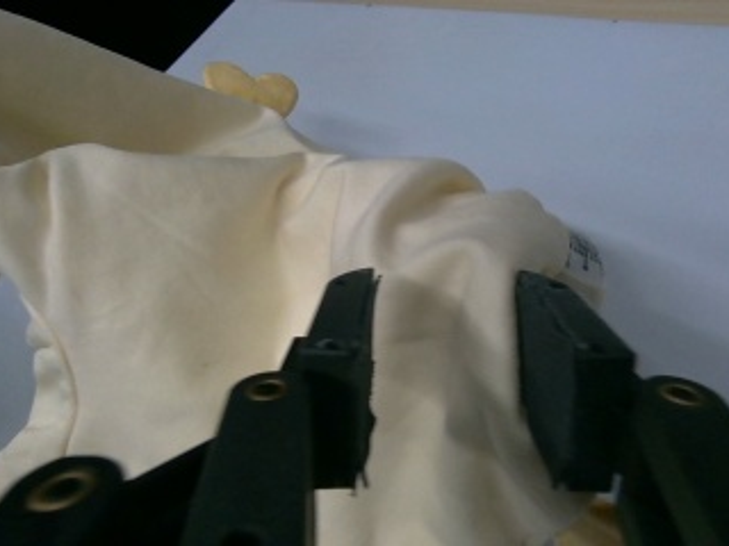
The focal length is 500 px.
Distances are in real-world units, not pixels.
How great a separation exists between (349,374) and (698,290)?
0.158 metres

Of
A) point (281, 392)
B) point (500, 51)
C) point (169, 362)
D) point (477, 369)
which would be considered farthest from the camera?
point (500, 51)

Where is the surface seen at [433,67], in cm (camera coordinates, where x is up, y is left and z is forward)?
(12.6, -4.3, 29.9)

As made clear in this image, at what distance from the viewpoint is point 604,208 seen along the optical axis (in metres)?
0.204

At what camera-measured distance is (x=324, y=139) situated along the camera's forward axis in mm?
311

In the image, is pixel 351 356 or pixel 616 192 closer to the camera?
pixel 351 356

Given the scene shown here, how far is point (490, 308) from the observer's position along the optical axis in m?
0.092

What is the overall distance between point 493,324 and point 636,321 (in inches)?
4.44

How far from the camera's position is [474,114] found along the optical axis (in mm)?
264

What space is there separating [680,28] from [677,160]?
0.081 meters

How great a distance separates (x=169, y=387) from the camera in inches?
6.07

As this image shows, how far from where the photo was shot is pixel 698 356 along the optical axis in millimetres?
160

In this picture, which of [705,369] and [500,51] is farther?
[500,51]

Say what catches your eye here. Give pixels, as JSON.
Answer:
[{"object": "cloth", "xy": [176, 285]}, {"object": "small white label", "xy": [586, 255]}]

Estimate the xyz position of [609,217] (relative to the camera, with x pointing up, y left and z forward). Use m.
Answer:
(0.023, -0.103, 0.201)

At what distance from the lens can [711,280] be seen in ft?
0.557

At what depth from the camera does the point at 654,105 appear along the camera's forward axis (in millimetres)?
216

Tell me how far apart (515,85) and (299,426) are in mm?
251
